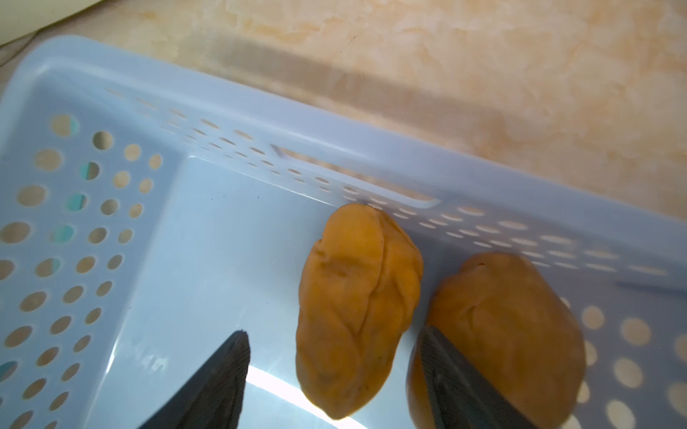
Input: The pale blue perforated basket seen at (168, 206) right of the gripper? (Y/N)
Output: N
Input: With depth held fixed, what translation aligns the gripper with the wrinkled orange potato seen at (359, 292) (meters)? Reply in plain English.
Output: The gripper is lined up with the wrinkled orange potato seen at (359, 292) once it moves 0.009 m right and 0.014 m up.
Input: tcp to the wrinkled orange potato seen at (359, 292) along the approach axis, how far
Report lengths in meters. Reply in plain English.
Output: Looking down the gripper's axis, the fingertips are behind the wrinkled orange potato seen at (359, 292) by 0.012 m.
Input: How far does the arm still need to advance before the fingertips are even with the pale blue perforated basket (meters)? Reply in plain English.
Output: Counting only the direction the gripper points, the pale blue perforated basket is ahead of the jaw tips by 0.075 m.
